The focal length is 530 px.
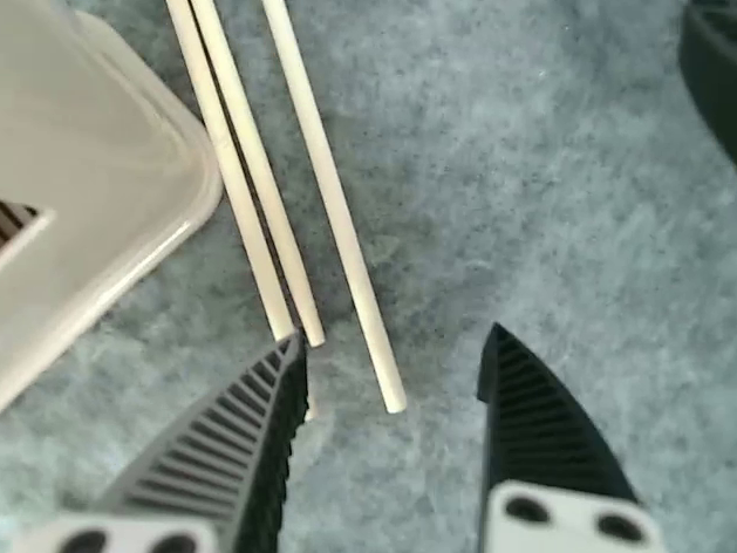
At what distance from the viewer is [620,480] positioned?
0.085m

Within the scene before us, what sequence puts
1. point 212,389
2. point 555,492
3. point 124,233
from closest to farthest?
point 555,492 → point 212,389 → point 124,233

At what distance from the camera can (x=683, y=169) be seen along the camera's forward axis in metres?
0.145

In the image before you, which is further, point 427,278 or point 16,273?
point 427,278

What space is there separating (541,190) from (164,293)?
109mm

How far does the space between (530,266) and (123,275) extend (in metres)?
0.111

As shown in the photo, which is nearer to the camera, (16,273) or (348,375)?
(16,273)

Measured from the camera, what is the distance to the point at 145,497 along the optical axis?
0.080 m

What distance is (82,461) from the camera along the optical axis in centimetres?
14.6

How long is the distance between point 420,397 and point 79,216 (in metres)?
0.094

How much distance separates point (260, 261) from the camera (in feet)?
0.472

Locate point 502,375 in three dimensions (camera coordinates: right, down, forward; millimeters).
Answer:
(29, 21, 115)

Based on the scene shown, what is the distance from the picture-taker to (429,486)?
142 millimetres

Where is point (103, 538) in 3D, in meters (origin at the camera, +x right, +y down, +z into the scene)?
(-0.036, 0.035, 0.071)

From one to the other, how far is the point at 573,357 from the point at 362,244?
0.065 m

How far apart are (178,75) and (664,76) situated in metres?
0.137

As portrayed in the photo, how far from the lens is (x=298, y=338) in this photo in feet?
0.408

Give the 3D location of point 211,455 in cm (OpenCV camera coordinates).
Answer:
(-2.7, 3.0, 9.0)

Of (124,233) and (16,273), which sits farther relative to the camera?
(124,233)

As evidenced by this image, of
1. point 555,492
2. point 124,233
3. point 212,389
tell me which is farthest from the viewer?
point 124,233

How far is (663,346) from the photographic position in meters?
0.142

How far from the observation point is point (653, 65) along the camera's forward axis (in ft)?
0.482

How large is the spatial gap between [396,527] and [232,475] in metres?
0.071
